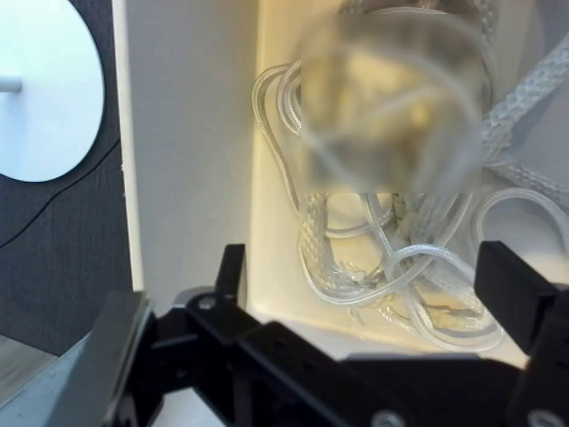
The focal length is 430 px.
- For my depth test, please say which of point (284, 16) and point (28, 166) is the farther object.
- Point (28, 166)
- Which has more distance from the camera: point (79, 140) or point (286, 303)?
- Point (79, 140)
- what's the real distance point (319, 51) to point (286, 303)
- About 0.21 m
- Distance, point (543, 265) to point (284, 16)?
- About 0.26 m
